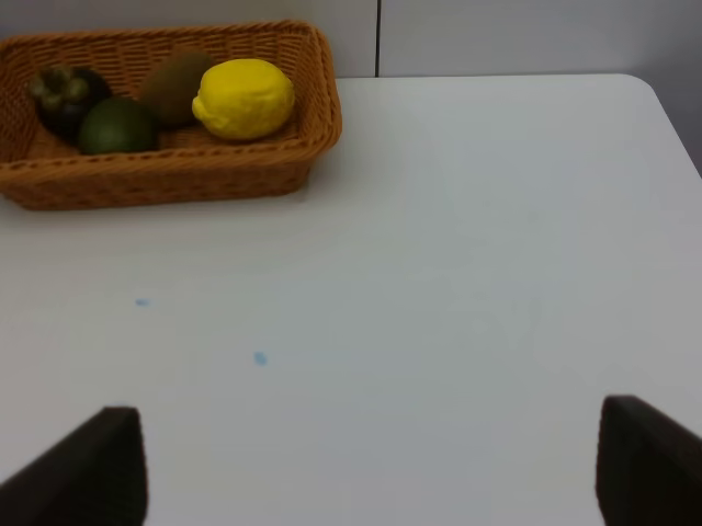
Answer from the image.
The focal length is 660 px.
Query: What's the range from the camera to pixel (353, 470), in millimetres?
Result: 391 millimetres from the camera.
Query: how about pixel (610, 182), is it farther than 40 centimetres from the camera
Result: Yes.
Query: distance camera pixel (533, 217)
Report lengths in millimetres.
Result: Roughly 536 millimetres.
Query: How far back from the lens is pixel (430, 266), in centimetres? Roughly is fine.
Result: Pixel (430, 266) sits about 50 centimetres away.
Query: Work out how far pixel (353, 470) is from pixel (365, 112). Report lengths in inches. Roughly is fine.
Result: Approximately 14 inches.
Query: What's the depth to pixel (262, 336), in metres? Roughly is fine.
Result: The camera is 0.46 metres from pixel (262, 336).
